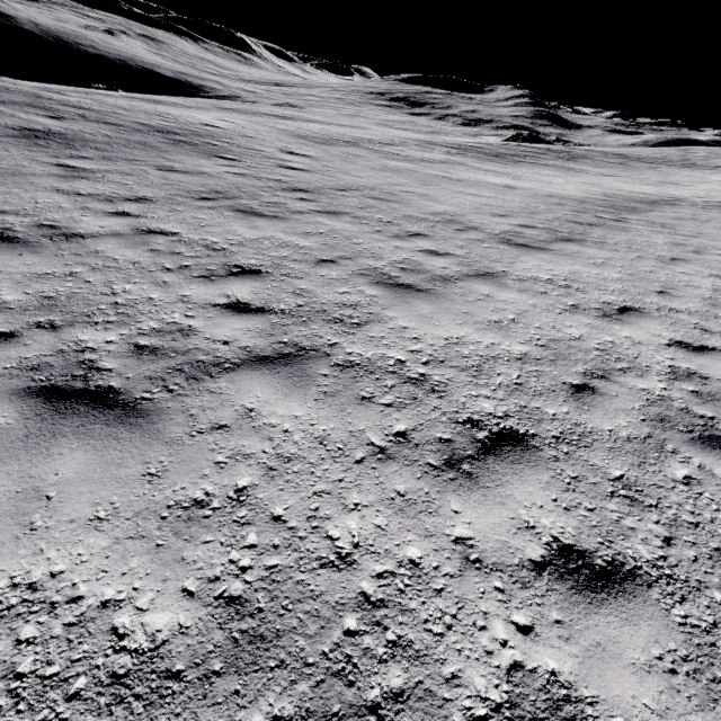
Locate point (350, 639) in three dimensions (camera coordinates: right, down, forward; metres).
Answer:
(-0.05, 1.44, 1.86)

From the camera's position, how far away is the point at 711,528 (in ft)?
8.45

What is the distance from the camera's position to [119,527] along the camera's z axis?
7.20ft

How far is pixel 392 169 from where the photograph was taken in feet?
50.0

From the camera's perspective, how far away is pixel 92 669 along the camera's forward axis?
65.5 inches

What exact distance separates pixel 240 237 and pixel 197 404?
4259 millimetres

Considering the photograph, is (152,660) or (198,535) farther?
(198,535)

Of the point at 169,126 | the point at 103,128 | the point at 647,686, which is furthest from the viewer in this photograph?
the point at 169,126

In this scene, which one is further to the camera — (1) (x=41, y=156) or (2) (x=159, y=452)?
(1) (x=41, y=156)

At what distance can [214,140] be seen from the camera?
565 inches

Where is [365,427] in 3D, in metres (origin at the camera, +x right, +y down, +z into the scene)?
(0.04, 0.57, 3.07)

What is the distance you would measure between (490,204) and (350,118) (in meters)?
75.1

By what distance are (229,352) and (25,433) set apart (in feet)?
5.47

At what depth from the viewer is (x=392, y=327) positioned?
449cm

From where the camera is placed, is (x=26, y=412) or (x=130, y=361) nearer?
(x=26, y=412)

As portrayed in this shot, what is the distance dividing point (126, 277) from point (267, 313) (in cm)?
201

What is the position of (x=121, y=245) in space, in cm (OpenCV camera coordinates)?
(-367, -177, 552)

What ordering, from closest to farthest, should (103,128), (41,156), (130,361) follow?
(130,361) → (41,156) → (103,128)

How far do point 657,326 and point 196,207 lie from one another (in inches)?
333

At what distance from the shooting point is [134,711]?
1569 millimetres

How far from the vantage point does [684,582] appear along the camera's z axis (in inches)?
88.7

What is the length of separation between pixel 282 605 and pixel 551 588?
62.2 inches

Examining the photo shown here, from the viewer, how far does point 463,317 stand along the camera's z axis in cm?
490
